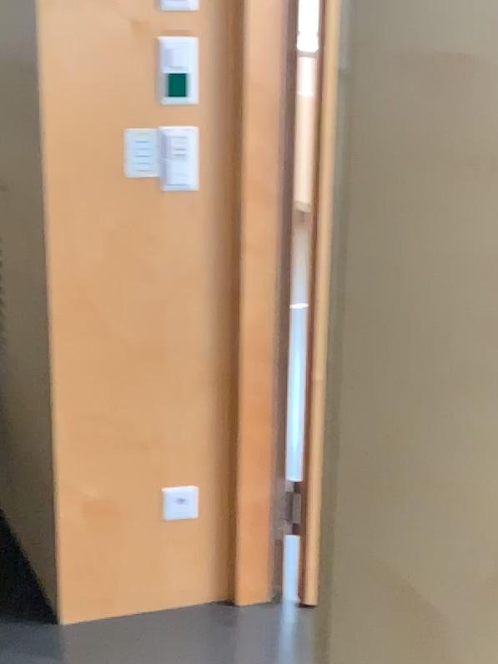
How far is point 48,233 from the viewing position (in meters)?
3.15

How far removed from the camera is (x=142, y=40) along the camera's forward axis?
3111mm

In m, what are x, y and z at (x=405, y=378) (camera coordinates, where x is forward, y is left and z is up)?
(1.47, -0.17, -0.05)

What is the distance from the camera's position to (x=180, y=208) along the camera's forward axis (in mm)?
3236

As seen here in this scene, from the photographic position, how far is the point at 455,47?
131 cm

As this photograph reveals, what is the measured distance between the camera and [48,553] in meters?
3.36

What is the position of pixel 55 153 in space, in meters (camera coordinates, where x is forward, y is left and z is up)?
(3.10, 0.44, 0.41)

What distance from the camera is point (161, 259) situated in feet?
10.7

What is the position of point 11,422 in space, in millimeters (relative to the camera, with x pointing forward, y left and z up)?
(3652, 651, -247)

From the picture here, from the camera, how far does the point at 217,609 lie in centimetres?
350

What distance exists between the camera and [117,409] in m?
3.30

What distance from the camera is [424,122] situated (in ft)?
4.53
